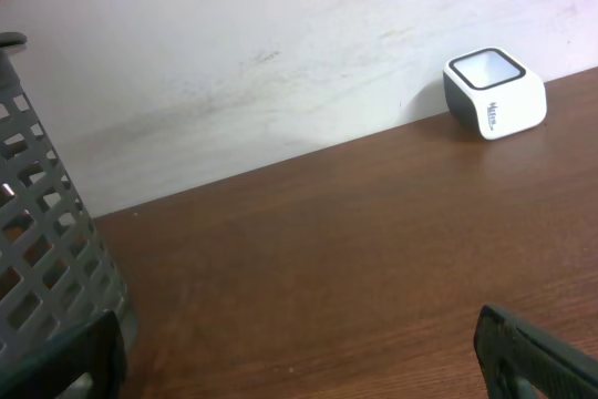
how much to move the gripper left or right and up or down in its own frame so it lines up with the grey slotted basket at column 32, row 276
Shift 19.5cm left and 9.1cm down.

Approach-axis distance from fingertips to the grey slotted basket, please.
The grey slotted basket is 13.7cm ahead.

